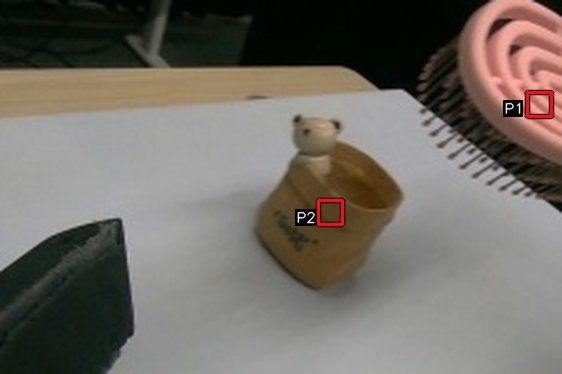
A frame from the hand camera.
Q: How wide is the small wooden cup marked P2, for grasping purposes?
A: Approx. 7 cm
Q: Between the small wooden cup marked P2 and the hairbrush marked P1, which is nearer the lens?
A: The hairbrush
